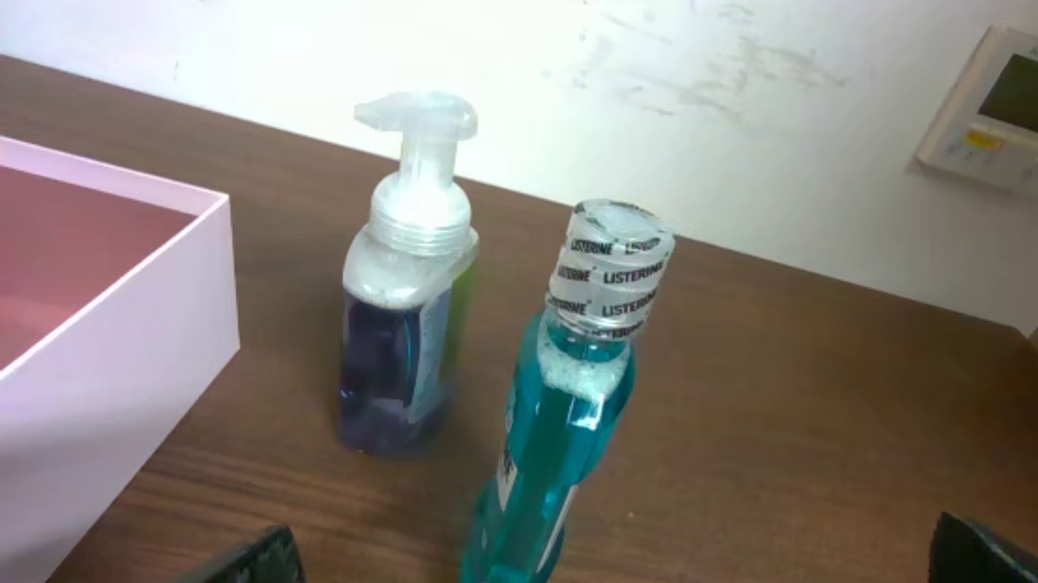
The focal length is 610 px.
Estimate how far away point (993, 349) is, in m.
0.63
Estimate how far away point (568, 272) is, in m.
0.18
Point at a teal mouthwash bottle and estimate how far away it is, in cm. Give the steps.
Pixel: (559, 450)
Edge pixels: (508, 403), (611, 433)
Size in the image = sqrt((611 - 508)^2 + (433 - 403)^2) = 107 px
Real size: about 3.5 cm
Distance = focal length * real size / size in the image = 610 * 3.5 / 107 = 20.0 cm
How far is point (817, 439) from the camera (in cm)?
41.8
